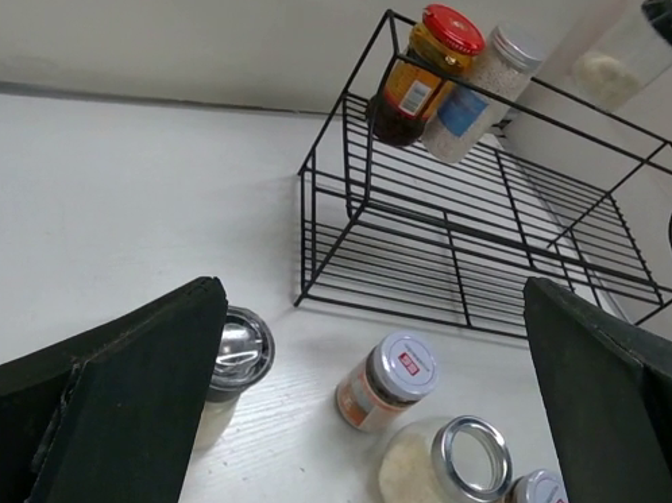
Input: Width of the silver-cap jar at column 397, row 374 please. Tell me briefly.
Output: I'd say 5.6 cm.
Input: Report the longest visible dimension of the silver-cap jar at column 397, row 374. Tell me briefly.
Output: About 10.3 cm.
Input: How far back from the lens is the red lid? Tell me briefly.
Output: 47.5 cm from the camera.
